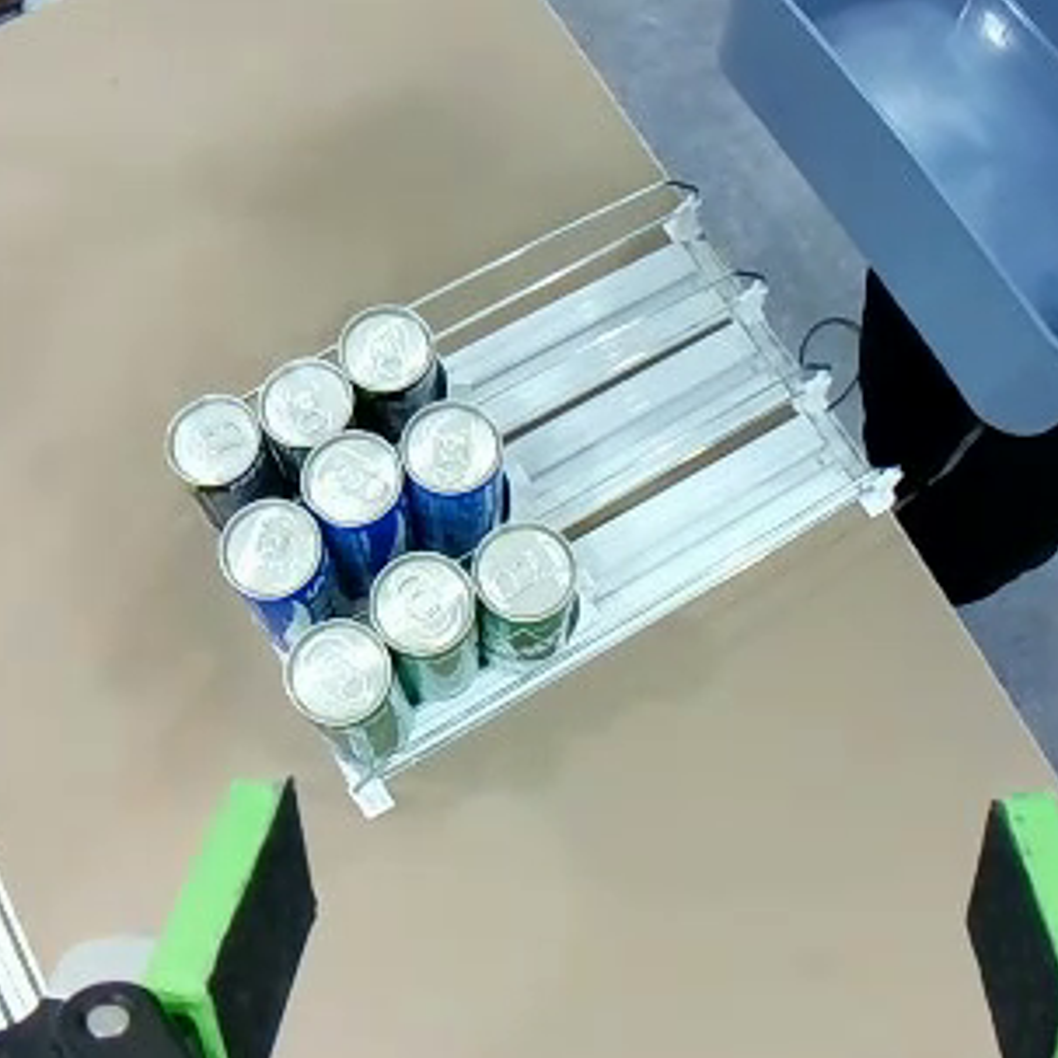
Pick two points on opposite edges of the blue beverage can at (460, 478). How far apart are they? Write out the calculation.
Actual size ≈ 4.9 cm
Edge pixels: (405, 484), (502, 475)
Apparent size = √((502 - 405)² + (484 - 475)²) = 97 px
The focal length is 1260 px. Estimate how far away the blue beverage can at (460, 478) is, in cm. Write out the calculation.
Distance = focal length × actual size / apparent size = 1260 × 4.9 / 97 = 63.6 cm
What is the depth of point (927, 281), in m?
0.557
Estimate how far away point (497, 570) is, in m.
0.611
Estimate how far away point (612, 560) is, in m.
0.758
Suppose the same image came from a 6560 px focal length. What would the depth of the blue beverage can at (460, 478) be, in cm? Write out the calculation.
Distance = focal length × actual size / apparent size = 6560 × 4.9 / 97 = 331.4 cm
